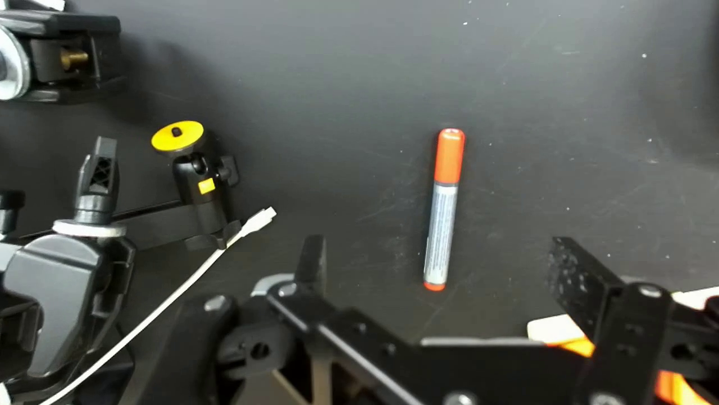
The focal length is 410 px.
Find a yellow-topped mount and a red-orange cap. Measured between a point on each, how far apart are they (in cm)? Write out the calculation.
Yellow-topped mount: pixel (176, 138), depth ~ 27.3 cm
Red-orange cap: pixel (450, 144), depth ~ 28.6 cm
Gap across the image ~ 18.5 cm
Depth gap = 28.6 - 27.3 = 1.3 cm
Total distance = sqrt(gap across the image**2 + depth gap**2) = sqrt(18.5**2 + 1.3**2) = 18.5 cm
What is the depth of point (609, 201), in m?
0.313
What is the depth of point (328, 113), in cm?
30.0
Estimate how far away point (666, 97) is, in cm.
28.2
